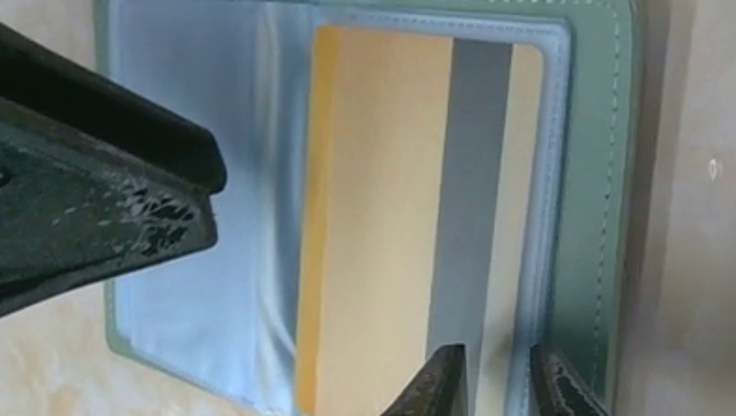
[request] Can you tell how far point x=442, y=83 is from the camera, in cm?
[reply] 15.4 centimetres
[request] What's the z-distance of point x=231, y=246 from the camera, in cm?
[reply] 20.0 centimetres
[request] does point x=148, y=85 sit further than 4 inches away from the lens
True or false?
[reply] True
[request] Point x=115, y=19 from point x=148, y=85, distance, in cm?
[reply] 2.0 centimetres
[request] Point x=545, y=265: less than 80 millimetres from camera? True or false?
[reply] False
